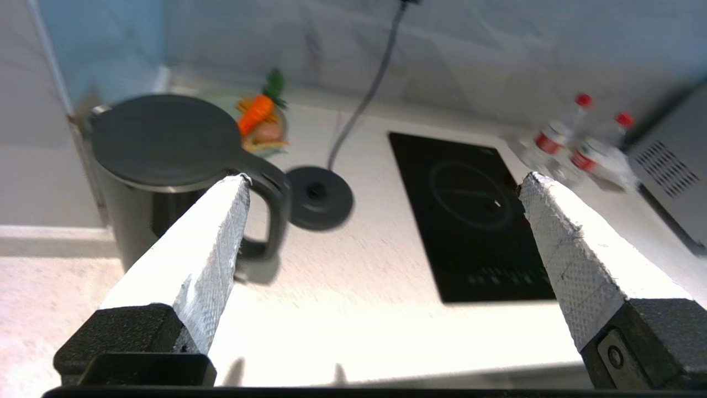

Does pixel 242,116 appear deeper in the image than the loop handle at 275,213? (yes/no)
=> Yes
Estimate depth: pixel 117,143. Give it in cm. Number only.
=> 30.3
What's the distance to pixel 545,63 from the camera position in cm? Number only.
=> 84.5
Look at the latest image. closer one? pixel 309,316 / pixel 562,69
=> pixel 309,316
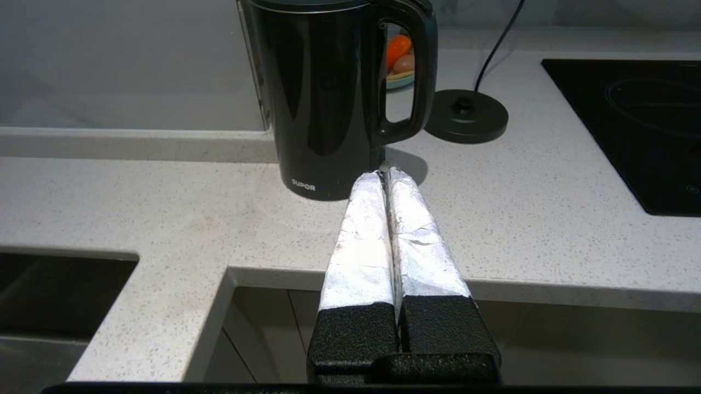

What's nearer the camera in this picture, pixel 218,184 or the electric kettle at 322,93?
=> electric kettle at 322,93
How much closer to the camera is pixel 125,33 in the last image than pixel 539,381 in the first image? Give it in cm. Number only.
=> 15.4
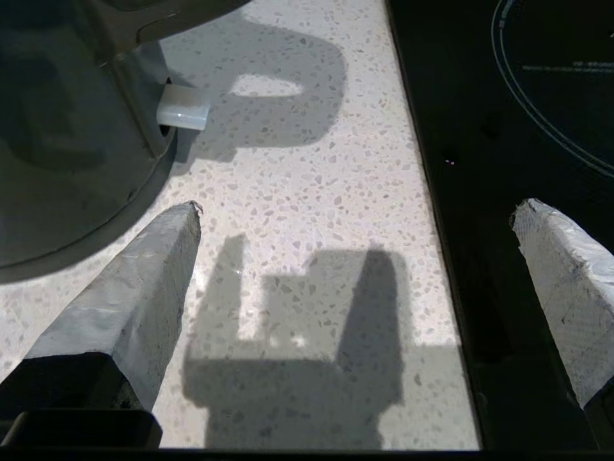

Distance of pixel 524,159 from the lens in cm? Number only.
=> 22.4
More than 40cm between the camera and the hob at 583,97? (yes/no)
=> No
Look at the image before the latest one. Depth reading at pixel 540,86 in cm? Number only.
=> 63.6
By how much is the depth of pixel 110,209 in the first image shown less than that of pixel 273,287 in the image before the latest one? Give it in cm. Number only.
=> 6.7
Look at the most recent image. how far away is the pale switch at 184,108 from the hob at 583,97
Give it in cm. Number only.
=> 23.9
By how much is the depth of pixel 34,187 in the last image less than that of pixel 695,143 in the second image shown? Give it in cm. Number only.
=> 37.1
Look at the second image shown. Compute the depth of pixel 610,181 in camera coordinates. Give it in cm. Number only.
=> 46.1
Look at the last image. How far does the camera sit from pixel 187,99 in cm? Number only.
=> 16.2
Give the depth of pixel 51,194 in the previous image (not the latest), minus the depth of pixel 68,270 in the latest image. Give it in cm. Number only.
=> 28.6
